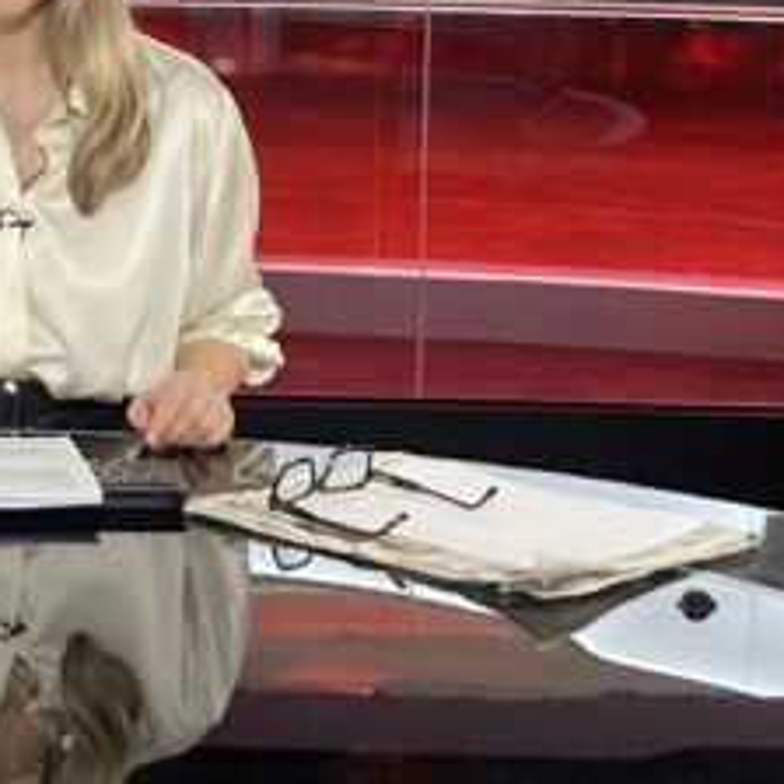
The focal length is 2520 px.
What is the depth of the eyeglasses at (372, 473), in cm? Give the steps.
Opposite edges: (284, 465), (475, 510)
Real span ~ 15.8 cm
Span in the image = sqrt((475 - 284)**2 + (510 - 465)**2) = 196 px
Depth = focal length * real span / span in the image = 2520 * 15.8 / 196 = 203.1 cm
